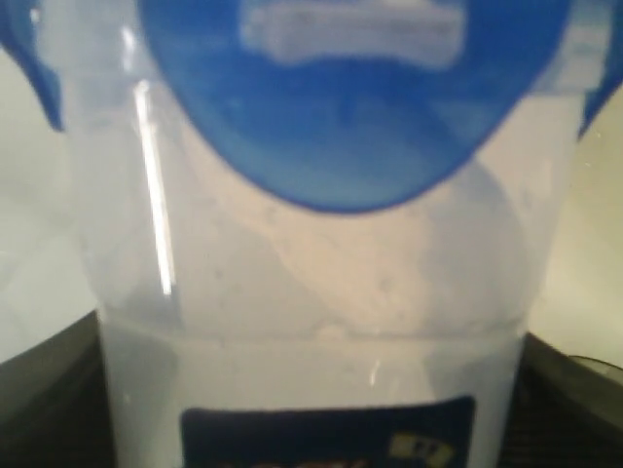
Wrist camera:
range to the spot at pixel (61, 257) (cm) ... 37.8
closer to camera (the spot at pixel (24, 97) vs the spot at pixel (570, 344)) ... spot at pixel (570, 344)
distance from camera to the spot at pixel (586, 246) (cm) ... 20.5
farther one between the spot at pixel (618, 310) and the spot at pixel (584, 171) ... spot at pixel (618, 310)
